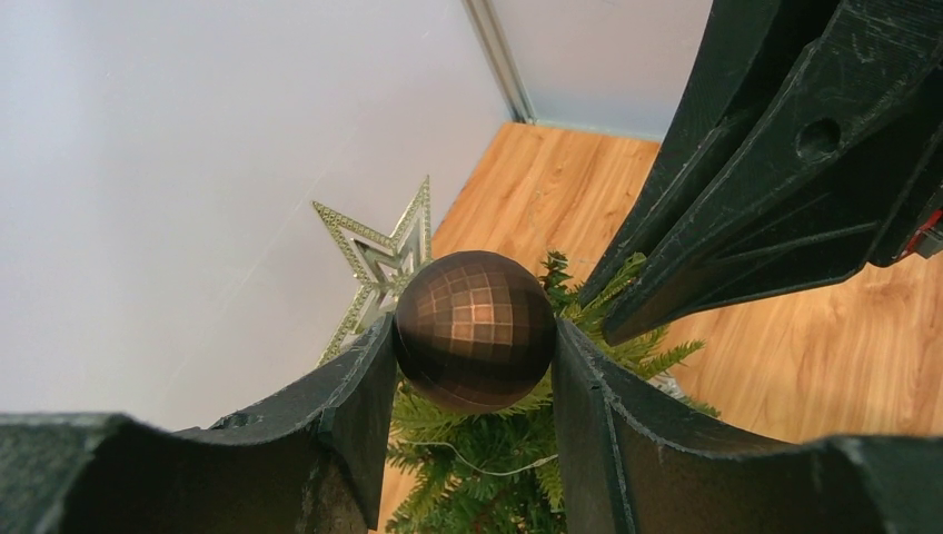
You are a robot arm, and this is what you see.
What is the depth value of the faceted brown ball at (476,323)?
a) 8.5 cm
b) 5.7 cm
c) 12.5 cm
c)
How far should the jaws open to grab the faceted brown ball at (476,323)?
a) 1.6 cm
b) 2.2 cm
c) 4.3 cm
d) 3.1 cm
c)
